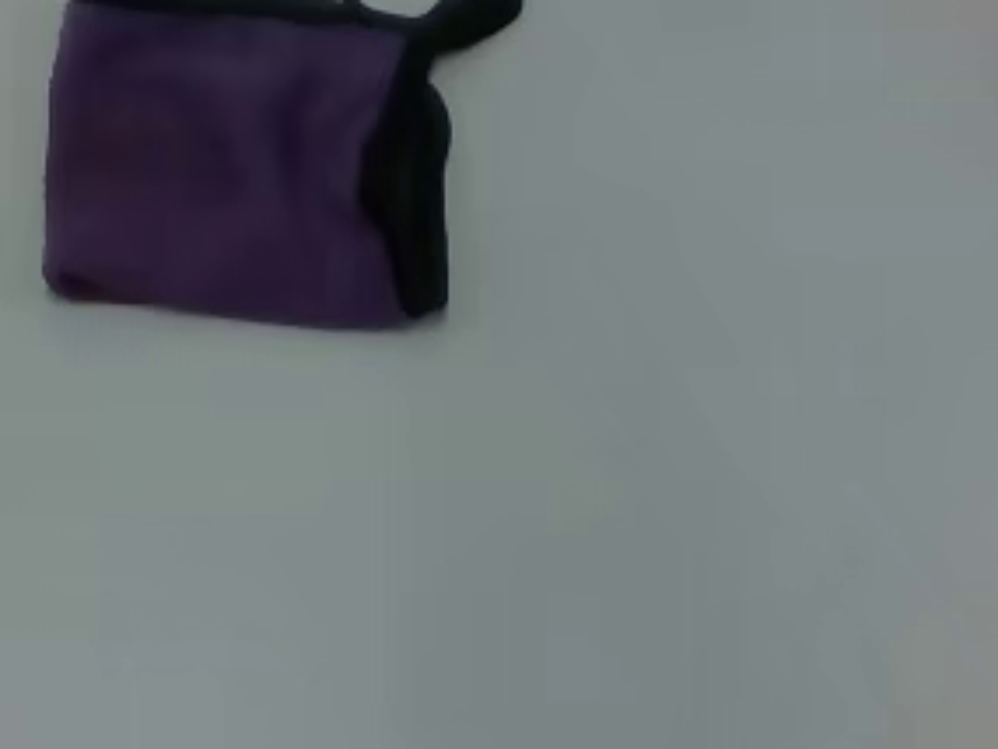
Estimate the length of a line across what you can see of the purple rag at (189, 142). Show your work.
Physical size ≈ 11.3 cm
Endpoints: (51, 138), (447, 151)
Size in pixels = √((447 - 51)² + (151 - 138)²) = 396 px
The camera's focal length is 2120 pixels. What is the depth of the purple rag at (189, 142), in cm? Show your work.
Depth = focal length · physical size / size in pixels = 2120 · 11.3 / 396 = 60.5 cm
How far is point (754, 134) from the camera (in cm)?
62.1
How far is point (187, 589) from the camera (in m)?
0.542
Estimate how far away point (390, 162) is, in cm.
60.1
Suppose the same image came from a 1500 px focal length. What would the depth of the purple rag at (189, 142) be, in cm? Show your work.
Depth = focal length · physical size / size in pixels = 1500 · 11.3 / 396 = 42.8 cm
